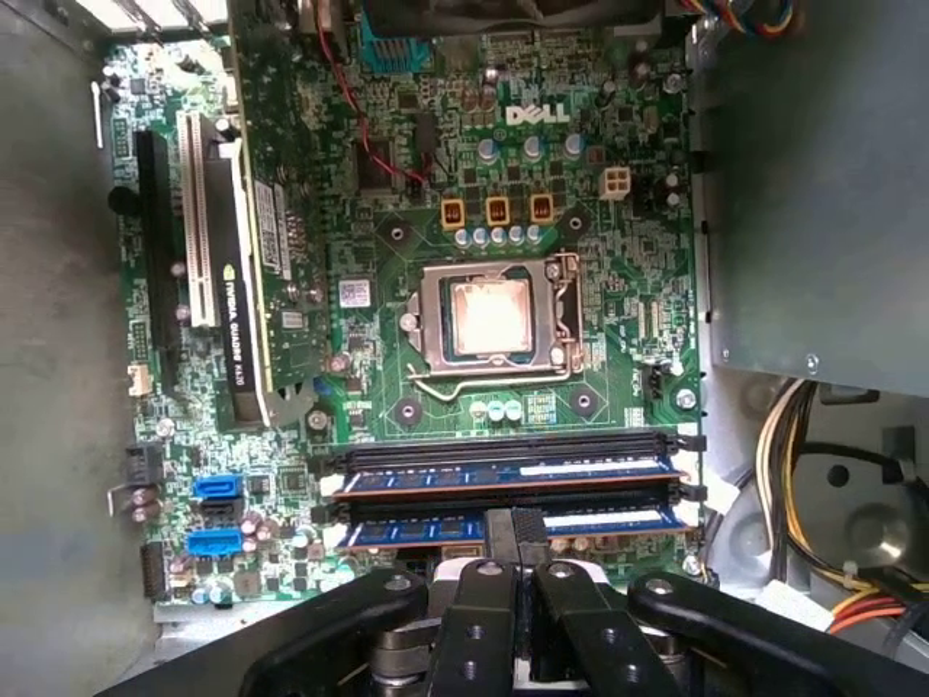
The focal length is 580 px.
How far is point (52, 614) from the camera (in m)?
0.20
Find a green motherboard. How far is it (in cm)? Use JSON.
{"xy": [537, 174], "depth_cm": 24.1}
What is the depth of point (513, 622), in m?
0.10
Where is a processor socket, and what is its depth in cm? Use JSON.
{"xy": [479, 318], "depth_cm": 23.9}
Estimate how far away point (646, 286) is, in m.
0.24
